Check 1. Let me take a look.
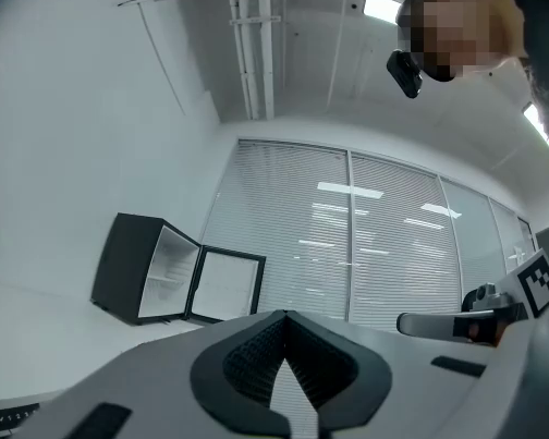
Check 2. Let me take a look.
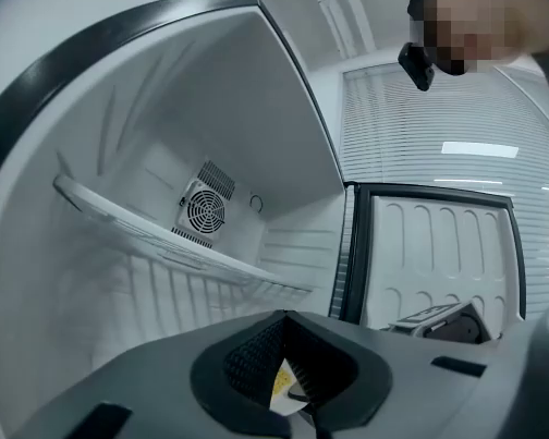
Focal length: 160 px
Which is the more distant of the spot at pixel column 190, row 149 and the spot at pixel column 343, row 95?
The spot at pixel column 343, row 95

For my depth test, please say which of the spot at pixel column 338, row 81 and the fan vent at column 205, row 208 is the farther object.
The spot at pixel column 338, row 81

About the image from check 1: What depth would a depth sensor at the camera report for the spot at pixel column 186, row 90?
Roughly 3.6ft

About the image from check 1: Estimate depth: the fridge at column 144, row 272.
Roughly 1.9ft

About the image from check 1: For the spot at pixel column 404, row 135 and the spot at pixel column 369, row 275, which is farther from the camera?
The spot at pixel column 404, row 135

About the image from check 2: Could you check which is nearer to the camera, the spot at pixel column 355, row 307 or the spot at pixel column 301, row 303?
The spot at pixel column 355, row 307

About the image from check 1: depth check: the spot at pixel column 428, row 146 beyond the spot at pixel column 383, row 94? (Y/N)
N

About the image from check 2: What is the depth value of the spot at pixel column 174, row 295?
Roughly 0.8ft

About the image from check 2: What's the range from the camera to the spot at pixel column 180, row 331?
Roughly 0.8ft

